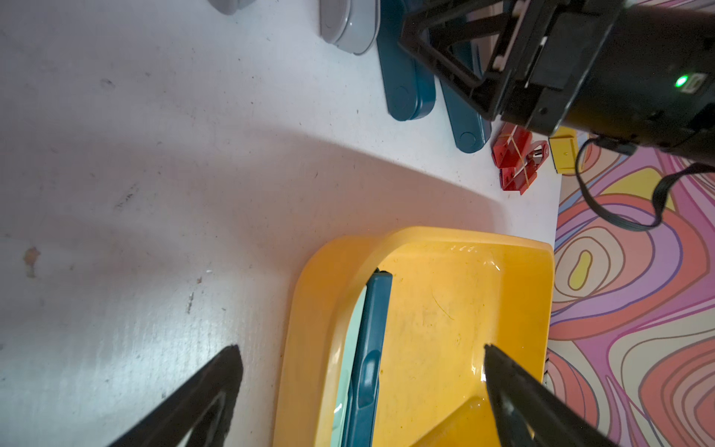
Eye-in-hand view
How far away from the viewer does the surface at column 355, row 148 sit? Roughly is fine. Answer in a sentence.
Looking through the camera, the surface at column 355, row 148 is about 19 cm away.
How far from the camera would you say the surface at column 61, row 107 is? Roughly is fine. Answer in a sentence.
From the look of it, the surface at column 61, row 107 is 10 cm from the camera.
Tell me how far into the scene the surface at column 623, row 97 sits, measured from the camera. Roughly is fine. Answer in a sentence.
The z-distance from the camera to the surface at column 623, row 97 is 12 cm.
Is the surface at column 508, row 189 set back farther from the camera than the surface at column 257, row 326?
yes
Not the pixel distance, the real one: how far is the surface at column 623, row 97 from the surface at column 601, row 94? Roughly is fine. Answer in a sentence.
The surface at column 623, row 97 and the surface at column 601, row 94 sit about 1 cm from each other.
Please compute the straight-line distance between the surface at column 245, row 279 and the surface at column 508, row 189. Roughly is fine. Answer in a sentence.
The Euclidean distance from the surface at column 245, row 279 to the surface at column 508, row 189 measures 37 cm.
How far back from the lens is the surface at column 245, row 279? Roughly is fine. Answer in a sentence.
The depth of the surface at column 245, row 279 is 14 cm.
